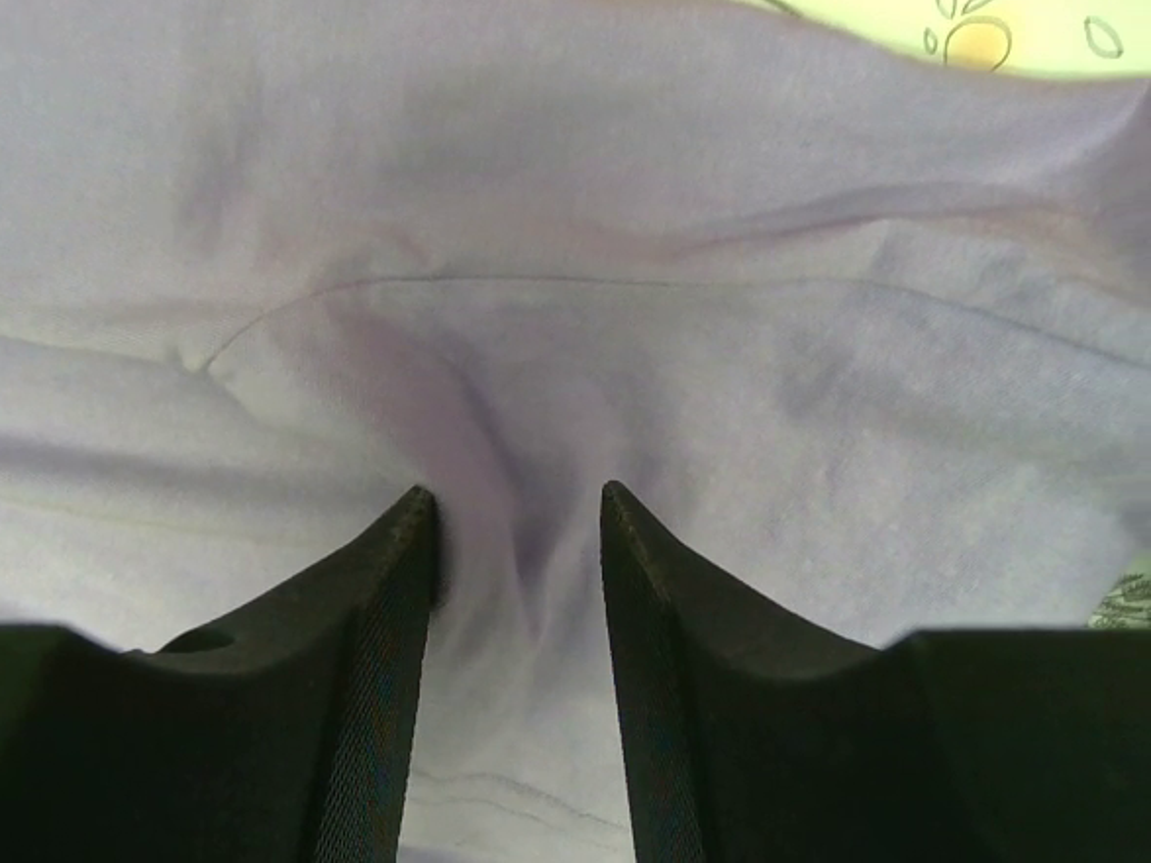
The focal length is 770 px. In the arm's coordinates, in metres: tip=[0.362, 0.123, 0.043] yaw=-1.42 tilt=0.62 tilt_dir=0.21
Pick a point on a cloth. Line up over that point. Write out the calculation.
Cloth: at (299, 220)
Going straight down, the gripper lands at: (519, 484)
Gap right in the picture ≈ -0.043 m
Gap up in the picture ≈ 0.052 m
Picture right, in the arm's axes = (cos(yaw), sin(yaw)) = (cos(-1.42), sin(-1.42)) = (0.150, -0.989)
Picture up, in the arm's axes = (-sin(yaw), cos(yaw)) = (0.989, 0.150)
Move = gap right * picture right + gap up * picture up = -0.043 * (0.150, -0.989) + 0.052 * (0.989, 0.150) = (0.045, 0.050) m
New position = tip + move = (0.362, 0.123) + (0.045, 0.050) = (0.407, 0.173) m
Length of the move = sqrt(0.045^2 + 0.050^2) = 0.067 m
Lined up to begin with (within 0.02 m)? 0.067 >= 0.02, so no
